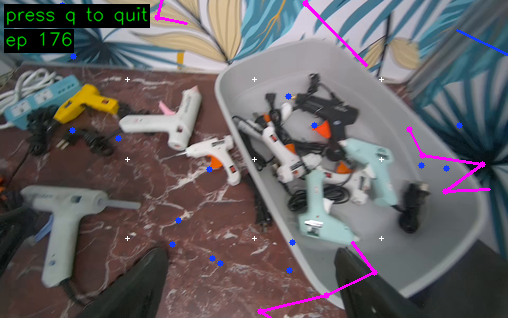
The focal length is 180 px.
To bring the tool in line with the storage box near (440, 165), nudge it right.
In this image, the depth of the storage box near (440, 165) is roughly 12.9 inches.
